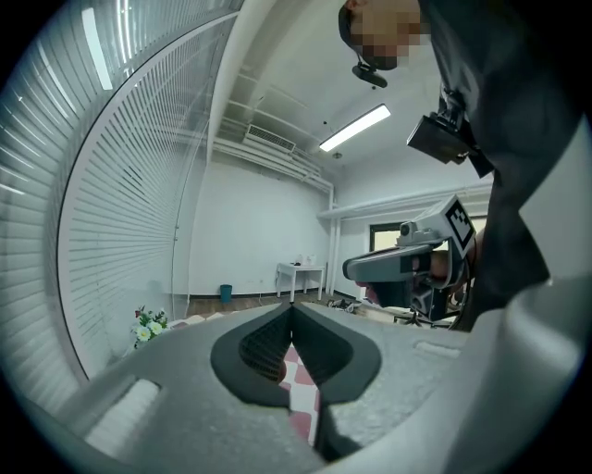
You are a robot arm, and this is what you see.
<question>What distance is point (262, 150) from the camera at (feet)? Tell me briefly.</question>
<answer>It's about 7.7 ft away.</answer>
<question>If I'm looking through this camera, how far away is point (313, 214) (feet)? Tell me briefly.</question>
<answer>It's roughly 12.0 ft from the lens.</answer>
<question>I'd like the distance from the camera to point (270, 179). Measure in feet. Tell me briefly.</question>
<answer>The depth is 9.8 ft.</answer>
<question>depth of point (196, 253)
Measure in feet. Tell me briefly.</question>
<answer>6.8 ft.</answer>
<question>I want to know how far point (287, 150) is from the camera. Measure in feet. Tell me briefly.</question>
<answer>About 7.8 ft.</answer>
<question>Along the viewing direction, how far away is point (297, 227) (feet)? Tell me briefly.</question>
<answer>11.0 ft from the camera.</answer>
